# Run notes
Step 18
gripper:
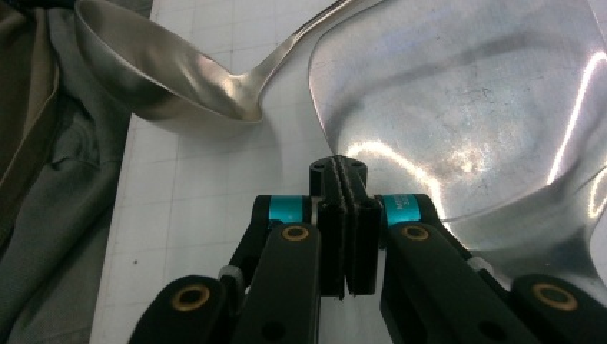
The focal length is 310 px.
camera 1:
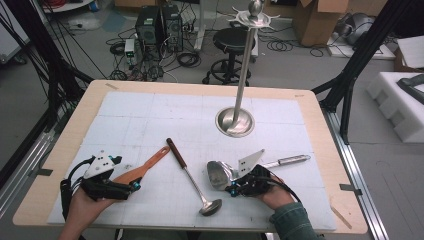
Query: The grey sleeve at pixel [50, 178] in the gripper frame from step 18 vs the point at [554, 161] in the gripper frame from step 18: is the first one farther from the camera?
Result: yep
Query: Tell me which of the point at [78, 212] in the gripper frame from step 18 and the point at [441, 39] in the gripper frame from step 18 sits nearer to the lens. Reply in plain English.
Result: Comparing the point at [78, 212] in the gripper frame from step 18 and the point at [441, 39] in the gripper frame from step 18, the smaller distance from the camera belongs to the point at [441, 39] in the gripper frame from step 18.
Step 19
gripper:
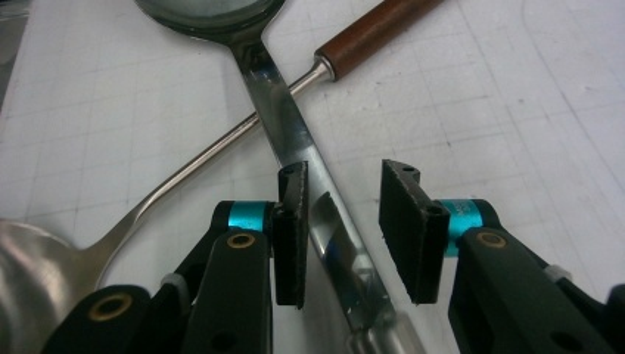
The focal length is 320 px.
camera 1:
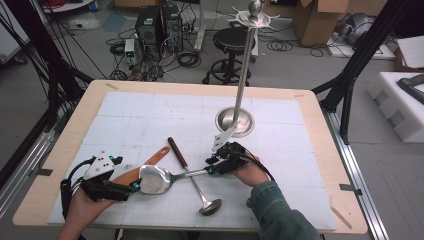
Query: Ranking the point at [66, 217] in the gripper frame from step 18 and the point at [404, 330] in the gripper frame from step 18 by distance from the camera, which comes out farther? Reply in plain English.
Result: Of the point at [66, 217] in the gripper frame from step 18 and the point at [404, 330] in the gripper frame from step 18, the one sitting further away is the point at [66, 217] in the gripper frame from step 18.
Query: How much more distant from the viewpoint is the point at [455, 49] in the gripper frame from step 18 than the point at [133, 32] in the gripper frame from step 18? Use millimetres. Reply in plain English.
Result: Seen from the camera, the point at [455, 49] in the gripper frame from step 18 lies further off than the point at [133, 32] in the gripper frame from step 18 by about 25 mm.
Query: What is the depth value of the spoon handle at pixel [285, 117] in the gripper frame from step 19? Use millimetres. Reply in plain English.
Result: From the lens, the spoon handle at pixel [285, 117] in the gripper frame from step 19 is about 125 mm away.
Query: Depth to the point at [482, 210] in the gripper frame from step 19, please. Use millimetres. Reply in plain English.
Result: In camera coordinates, the point at [482, 210] in the gripper frame from step 19 has a depth of 74 mm.
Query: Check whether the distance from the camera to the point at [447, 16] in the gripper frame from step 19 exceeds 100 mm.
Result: yep
